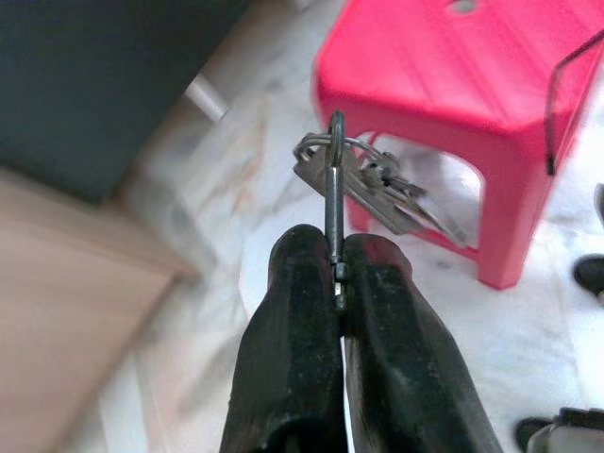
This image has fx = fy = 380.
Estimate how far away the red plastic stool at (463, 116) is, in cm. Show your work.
Physical size ≈ 24.2 cm
Edge pixels: (315, 68), (546, 143)
Size in the image = √((546 − 315)² + (143 − 68)²) = 243 px
Depth = focal length × physical size ÷ size in the image = 380 × 24.2 ÷ 243 = 37.8 cm
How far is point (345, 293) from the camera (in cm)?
8.0
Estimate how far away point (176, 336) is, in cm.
88.3
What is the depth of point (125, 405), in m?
0.87
